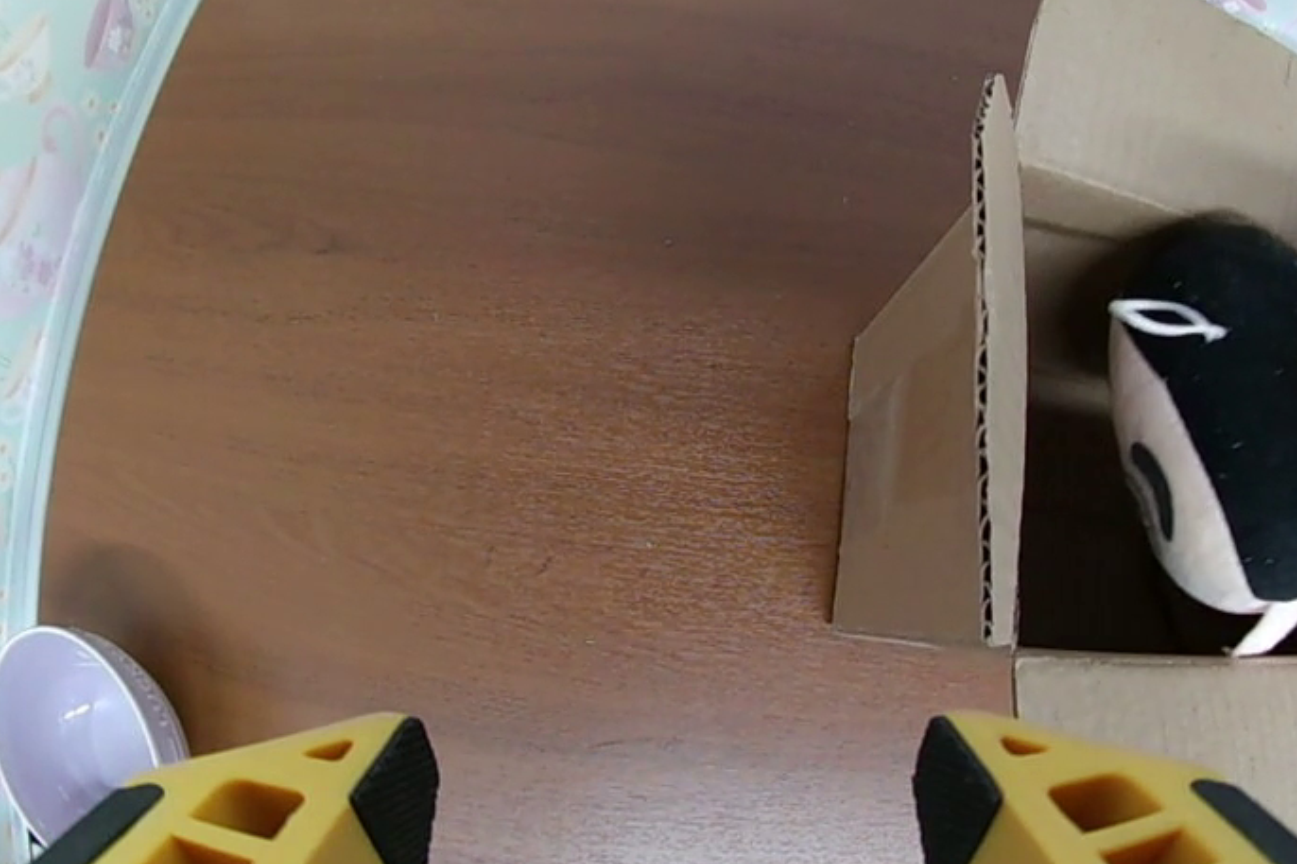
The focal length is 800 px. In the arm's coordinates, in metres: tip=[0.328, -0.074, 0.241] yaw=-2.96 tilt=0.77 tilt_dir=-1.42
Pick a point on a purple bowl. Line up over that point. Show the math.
Purple bowl: at (69, 723)
Where the gripper would land: (671, 637)
Offset right in the image ≈ -0.287 m
Offset up in the image ≈ -0.072 m
Image right, in the arm's axes = (cos(yaw), sin(yaw)) = (cos(-2.96), sin(-2.96)) = (-0.984, -0.181)
Image up, in the arm's axes = (-sin(yaw), cos(yaw)) = (0.181, -0.984)
Move = offset right · image right + offset up · image up = -0.287 · (-0.984, -0.181) + (-0.072) · (0.181, -0.984) = (0.269, 0.123) m
Goal = tip + move = (0.328, -0.074) + (0.269, 0.123) = (0.597, 0.049) m
Distance to move = √(0.269² + 0.123²) = 0.296 m
Already lined up (within 0.02 m)? 0.296 ≥ 0.02, so no
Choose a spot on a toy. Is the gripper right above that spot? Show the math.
Toy: at (1224, 460)
Where the gripper would land: (671, 637)
Offset right in the image ≈ 0.137 m
Offset up in the image ≈ 0.042 m
Image right, in the arm's axes = (cos(yaw), sin(yaw)) = (cos(-2.96), sin(-2.96)) = (-0.984, -0.181)
Image up, in the arm's axes = (-sin(yaw), cos(yaw)) = (0.181, -0.984)
Move = offset right · image right + offset up · image up = 0.137 · (-0.984, -0.181) + 0.042 · (0.181, -0.984) = (-0.127, -0.066) m
Goal = tip + move = (0.328, -0.074) + (-0.127, -0.066) = (0.201, -0.140) m
Distance to move = √((-0.127)² + (-0.066)²) = 0.143 m
Lined up (within 0.02 m)? 0.143 ≥ 0.02, so no
